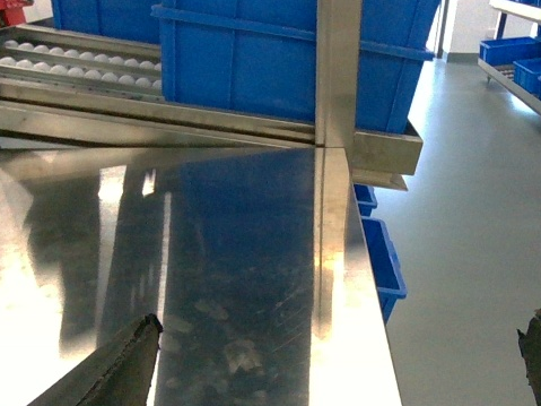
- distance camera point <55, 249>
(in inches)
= 19.9
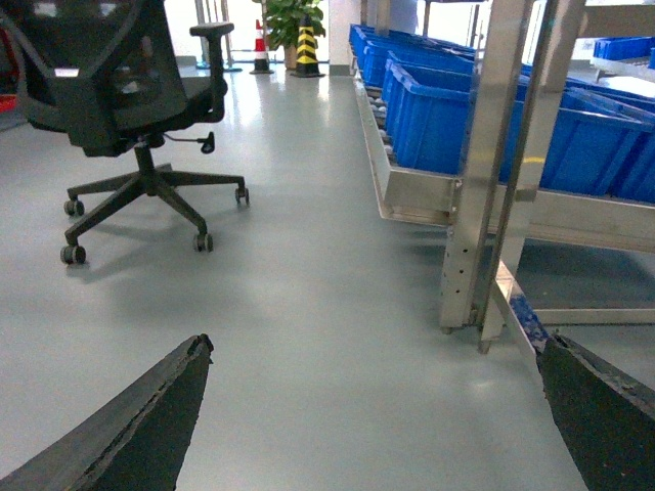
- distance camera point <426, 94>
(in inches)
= 29.3
